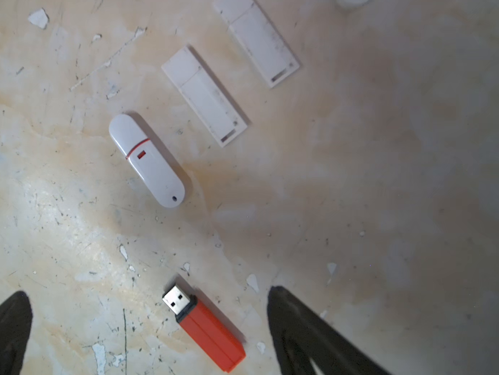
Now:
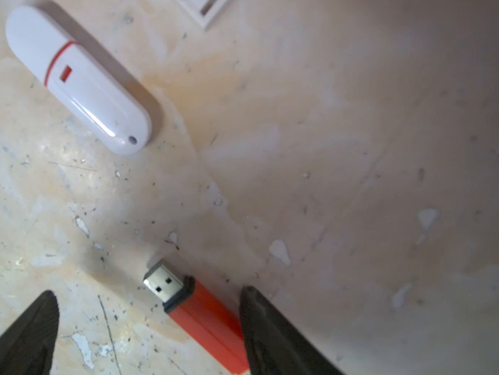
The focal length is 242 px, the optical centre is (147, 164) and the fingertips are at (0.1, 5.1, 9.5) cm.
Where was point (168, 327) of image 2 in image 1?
[172, 339]
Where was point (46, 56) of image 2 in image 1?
[132, 143]
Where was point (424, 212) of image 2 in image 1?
[330, 264]
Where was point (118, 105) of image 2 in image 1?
[169, 177]
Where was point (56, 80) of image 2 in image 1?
[135, 156]
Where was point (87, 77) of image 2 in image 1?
[154, 159]
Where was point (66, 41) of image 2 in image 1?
[146, 137]
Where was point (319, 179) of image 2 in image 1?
[276, 237]
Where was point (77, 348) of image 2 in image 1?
[94, 358]
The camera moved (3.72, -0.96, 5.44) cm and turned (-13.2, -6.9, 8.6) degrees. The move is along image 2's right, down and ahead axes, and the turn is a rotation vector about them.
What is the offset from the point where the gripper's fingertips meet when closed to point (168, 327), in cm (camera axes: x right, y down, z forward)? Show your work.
Same point in image 1: (172, 339)
Lens distortion: small
Without the rotation = (172, 339) rotated by (13.2, 6.9, -8.6) degrees = (217, 261)
Parallax in y = 261 - 327 = -66 px
Pixels from centre = 261 - 164 = 97 px
Depth = (focal length · move down - pixels from centre · move ahead) / parallax = (242 · (-0.96) - 97 · 5.44) / (-66) = (-232.32 - 527.68) / (-66) = -760 / (-66) = 11.5 cm
Right of the camera ≈ 1.0 cm
Down from the camera ≈ 7.3 cm
From the fingertips = (right, down, depth) - fingertips = (1.0, 7.3, 11.5) - (0.1, 5.1, 9.5) = (0.9, 2.2, 2.0) cm
Between the fingers? no
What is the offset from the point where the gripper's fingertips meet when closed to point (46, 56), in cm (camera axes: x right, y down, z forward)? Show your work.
Same point in image 1: (132, 143)
Lens distortion: small
Without the rotation = (132, 143) rotated by (13.2, 6.9, -8.6) degrees = (154, 85)
Parallax in x = 154 - 46 = 108 px
Pixels from centre = 154 - 147 = 7 px
Depth = (focal length · move right - pixels from centre · move ahead) / parallax = (242 · 3.72 - 7 · 5.44) / 108 = (900.24 - 38.08) / 108 = 862.16 / 108 = 8.0 cm
Right of the camera ≈ -3.3 cm
Down from the camera ≈ -3.3 cm
From the fingertips = (right, down, depth) - fingertips = (-3.3, -3.3, 8.0) - (0.1, 5.1, 9.5) = (-3.4, -8.4, -1.5) cm
Between the fingers? no
